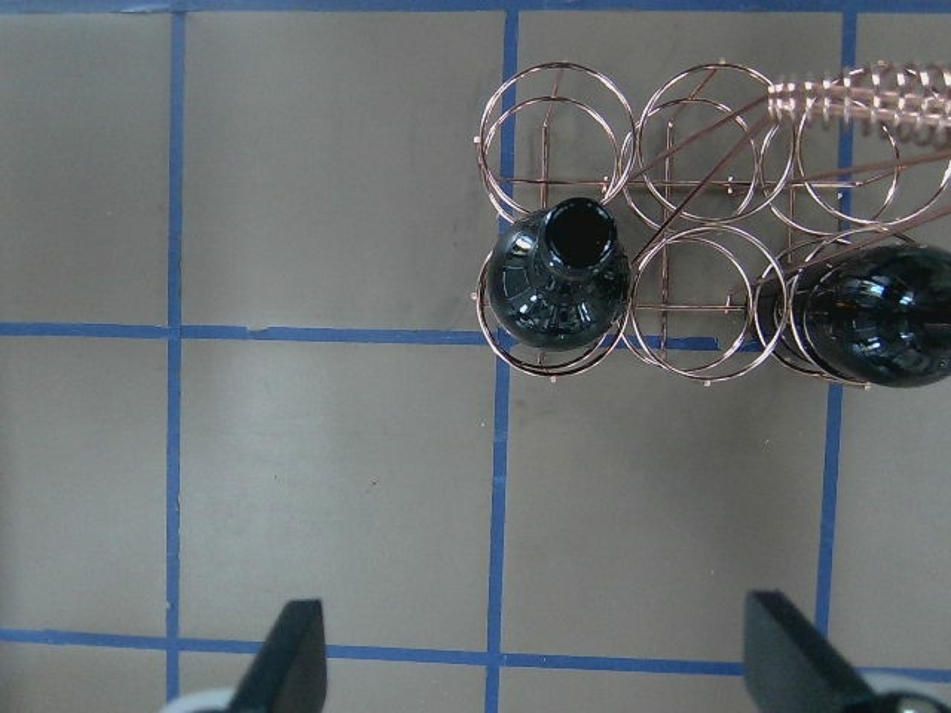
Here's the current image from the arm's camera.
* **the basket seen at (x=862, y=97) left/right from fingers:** 3.3 in to the right
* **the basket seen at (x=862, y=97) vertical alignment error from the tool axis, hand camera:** 4.8 in up
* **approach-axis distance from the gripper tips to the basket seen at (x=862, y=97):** 0.8 in
